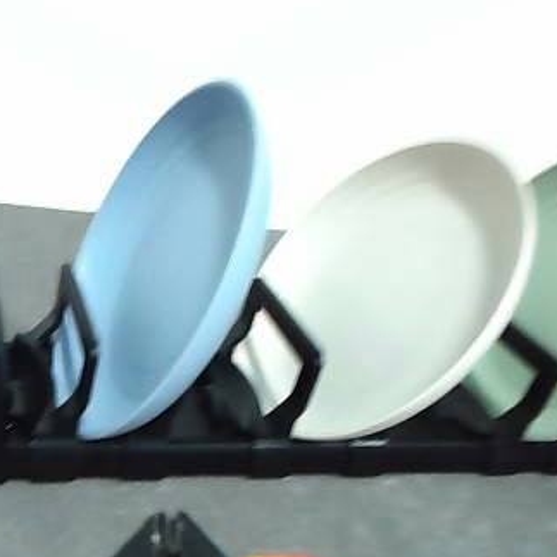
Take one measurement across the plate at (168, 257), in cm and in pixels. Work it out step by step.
Actual size: about 18.6 cm
Edges: (89, 438), (243, 91)
Size in pixels = sqrt((243 - 89)^2 + (438 - 91)^2) = 380 px
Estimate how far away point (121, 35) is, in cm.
69.3
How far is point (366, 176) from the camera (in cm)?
52.2
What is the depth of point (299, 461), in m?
0.453
